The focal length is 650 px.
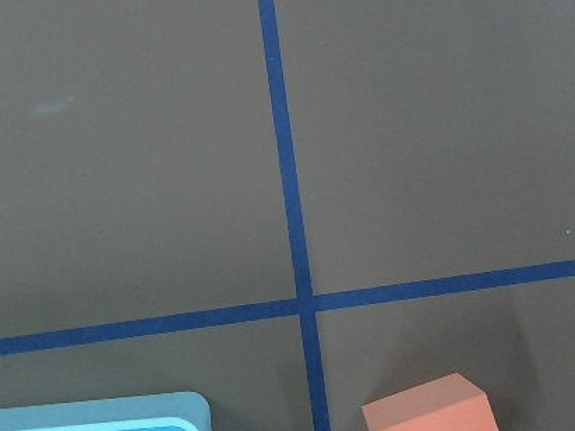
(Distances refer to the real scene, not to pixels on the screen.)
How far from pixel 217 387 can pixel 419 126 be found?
0.668ft

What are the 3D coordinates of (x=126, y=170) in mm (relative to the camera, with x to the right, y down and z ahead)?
(-100, -28, 402)

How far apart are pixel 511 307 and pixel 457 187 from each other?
0.081 metres

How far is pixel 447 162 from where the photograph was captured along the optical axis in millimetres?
406

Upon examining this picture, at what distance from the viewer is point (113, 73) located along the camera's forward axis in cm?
40.4

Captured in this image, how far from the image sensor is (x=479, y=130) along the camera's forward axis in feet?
1.335

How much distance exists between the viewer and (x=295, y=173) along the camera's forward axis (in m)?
0.404

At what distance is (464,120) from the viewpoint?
407 mm

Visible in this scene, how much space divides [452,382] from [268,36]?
0.239 metres

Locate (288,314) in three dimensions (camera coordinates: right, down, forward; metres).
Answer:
(0.000, 0.060, 0.400)

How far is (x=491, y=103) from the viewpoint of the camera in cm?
40.8

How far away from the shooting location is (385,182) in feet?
1.327

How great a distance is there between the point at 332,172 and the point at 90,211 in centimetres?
15.2

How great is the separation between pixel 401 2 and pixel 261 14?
90 millimetres

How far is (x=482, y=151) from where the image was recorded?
0.406 meters

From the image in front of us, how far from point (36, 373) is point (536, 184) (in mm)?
328

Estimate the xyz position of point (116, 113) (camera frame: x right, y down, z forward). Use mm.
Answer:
(-107, -64, 404)

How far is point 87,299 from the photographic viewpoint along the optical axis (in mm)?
399
